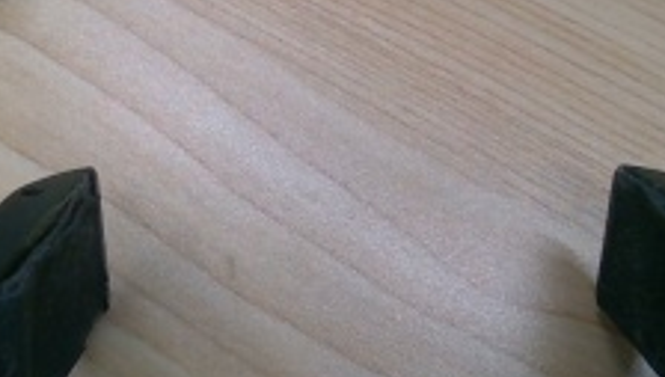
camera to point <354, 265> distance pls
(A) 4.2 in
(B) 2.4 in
(A) 4.2 in
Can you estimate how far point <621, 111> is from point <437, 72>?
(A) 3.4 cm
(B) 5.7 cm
(A) 3.4 cm
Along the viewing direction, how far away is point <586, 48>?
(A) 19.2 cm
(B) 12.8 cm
(B) 12.8 cm
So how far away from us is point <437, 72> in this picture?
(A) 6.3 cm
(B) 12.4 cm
(B) 12.4 cm
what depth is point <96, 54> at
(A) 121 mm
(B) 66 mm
(A) 121 mm
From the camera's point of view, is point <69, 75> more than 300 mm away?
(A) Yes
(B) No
(B) No
